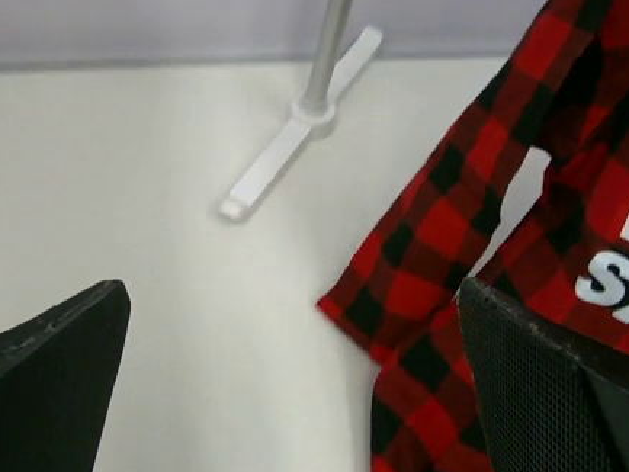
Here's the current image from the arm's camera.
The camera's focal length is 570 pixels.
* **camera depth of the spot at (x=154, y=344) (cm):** 51
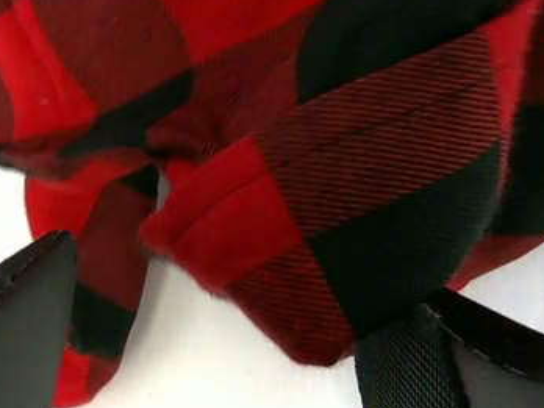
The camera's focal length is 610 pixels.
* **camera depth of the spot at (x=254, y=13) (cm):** 12
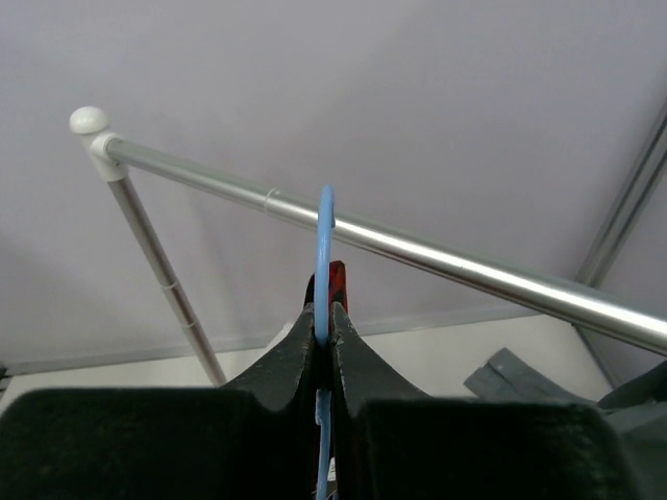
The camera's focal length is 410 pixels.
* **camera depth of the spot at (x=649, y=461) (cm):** 41
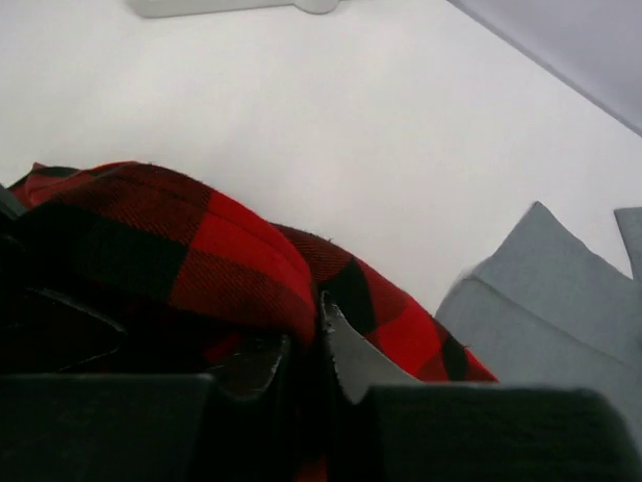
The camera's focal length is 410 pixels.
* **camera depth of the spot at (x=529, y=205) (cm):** 42
